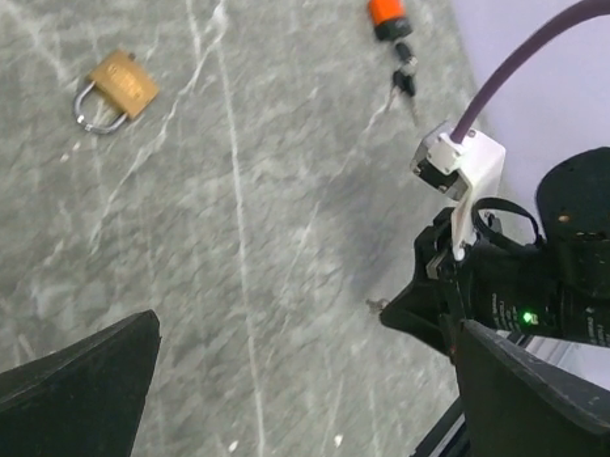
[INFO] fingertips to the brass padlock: 26 centimetres.
